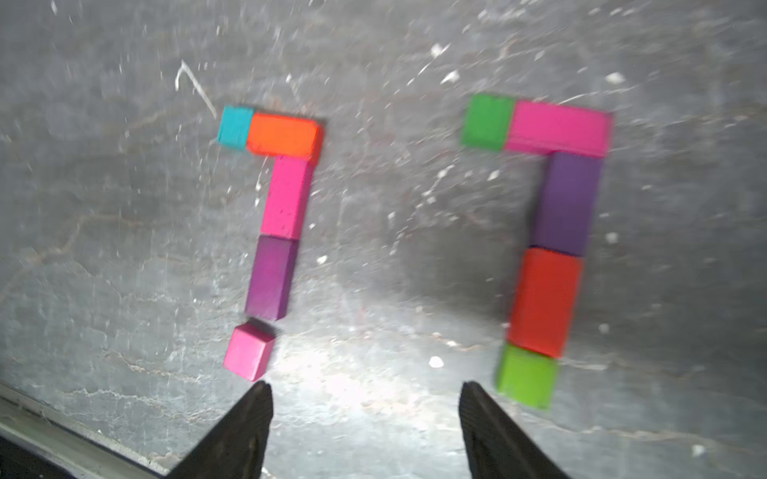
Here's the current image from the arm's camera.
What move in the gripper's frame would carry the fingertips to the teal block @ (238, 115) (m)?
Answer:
0.113 to the left / 0.074 up / 0.183 forward
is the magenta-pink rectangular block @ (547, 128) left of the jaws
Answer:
no
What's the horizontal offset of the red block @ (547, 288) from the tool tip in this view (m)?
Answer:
0.113 to the right
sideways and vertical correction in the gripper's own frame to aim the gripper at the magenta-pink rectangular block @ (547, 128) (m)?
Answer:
0.117 to the right / 0.070 up
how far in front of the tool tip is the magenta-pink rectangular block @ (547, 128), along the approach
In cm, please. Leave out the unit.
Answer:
12.9
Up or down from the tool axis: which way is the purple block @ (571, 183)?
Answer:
up
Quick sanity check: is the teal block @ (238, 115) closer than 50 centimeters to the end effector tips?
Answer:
yes
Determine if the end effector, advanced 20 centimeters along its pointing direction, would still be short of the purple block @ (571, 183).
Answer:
no
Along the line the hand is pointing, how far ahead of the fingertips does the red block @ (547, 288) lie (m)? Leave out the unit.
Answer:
0.079
